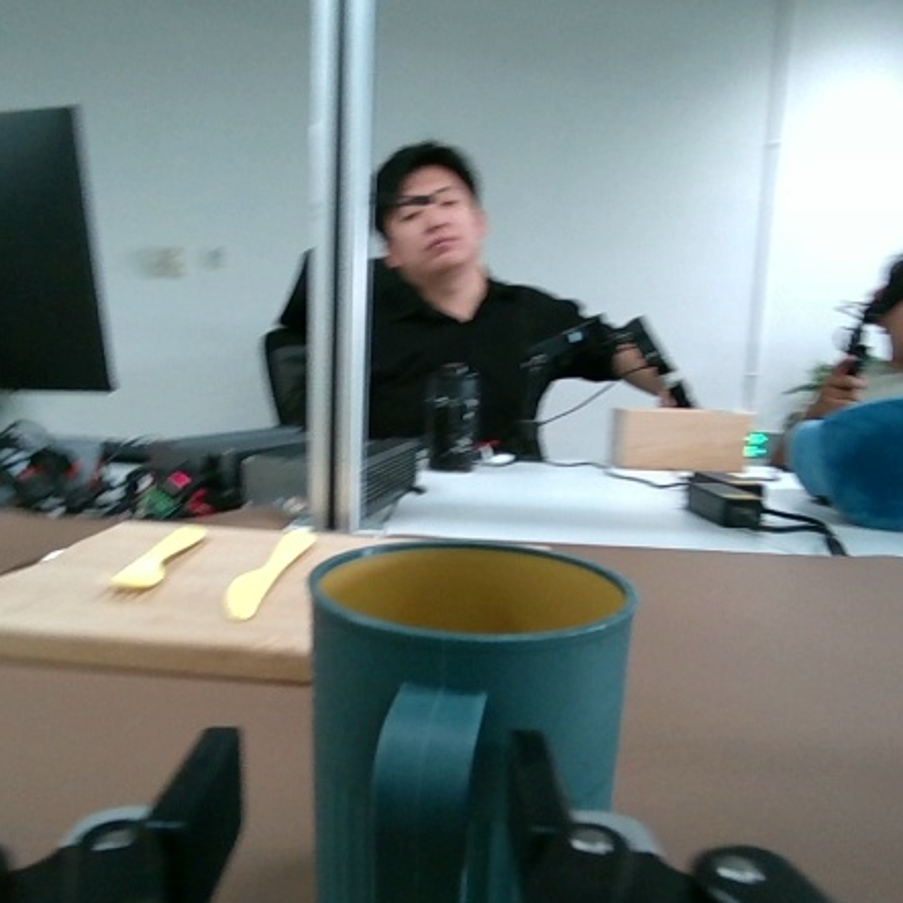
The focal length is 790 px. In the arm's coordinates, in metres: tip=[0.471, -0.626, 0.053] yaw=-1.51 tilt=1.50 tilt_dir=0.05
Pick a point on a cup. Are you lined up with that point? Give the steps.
Cup: pixel (469, 694)
Where the gripper would land if lowered vertically: (371, 864)
Error right in the image ~ 0.019 m
Error up in the image ~ 0.002 m
Image right, in the arm's axes = (cos(yaw), sin(yaw)) = (cos(-1.51), sin(-1.51)) = (0.061, -0.998)
Image up, in the arm's axes = (-sin(yaw), cos(yaw)) = (0.998, 0.061)
Move = error right * image right + error up * image up = 0.019 * (0.061, -0.998) + 0.002 * (0.998, 0.061) = (0.003, -0.019) m
Goal = tip + move = (0.471, -0.626) + (0.003, -0.019) = (0.474, -0.645) m
Distance to move = sqrt(0.003**2 + (-0.019)**2) = 0.019 m
Lined up (within 0.02 m)? 0.019 < 0.02, so yes
